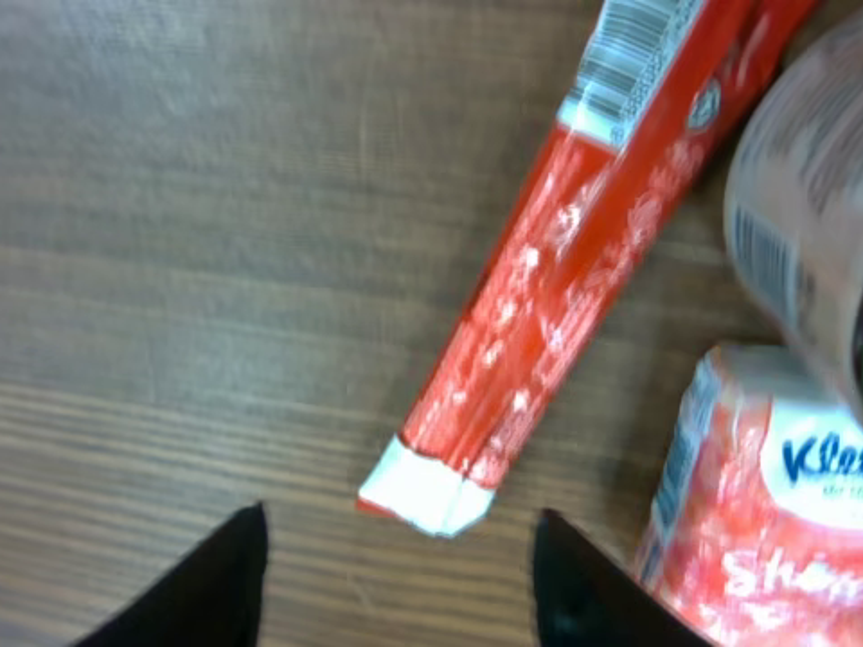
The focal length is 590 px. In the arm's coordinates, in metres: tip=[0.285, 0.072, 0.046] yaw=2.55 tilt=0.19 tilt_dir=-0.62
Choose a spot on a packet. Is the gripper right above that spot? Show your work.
Packet: at (802, 554)
Spot straight below the gripper: (436, 394)
Gap right in the image ≈ 0.077 m
Gap up in the image ≈ -0.018 m
Image right, in the arm's axes = (cos(yaw), sin(yaw)) = (cos(2.55), sin(2.55)) = (-0.830, 0.558)
Image up, in the arm's axes = (-sin(yaw), cos(yaw)) = (-0.558, -0.830)
Move = gap right · image right + gap up · image up = 0.077 · (-0.830, 0.558) + (-0.018) · (-0.558, -0.830) = (-0.054, 0.058) m
New position = tip + move = (0.285, 0.072) + (-0.054, 0.058) = (0.231, 0.130) m
Distance to move = √((-0.054)² + 0.058²) = 0.079 m
Lined up (within 0.02 m)? 0.079 ≥ 0.02, so no
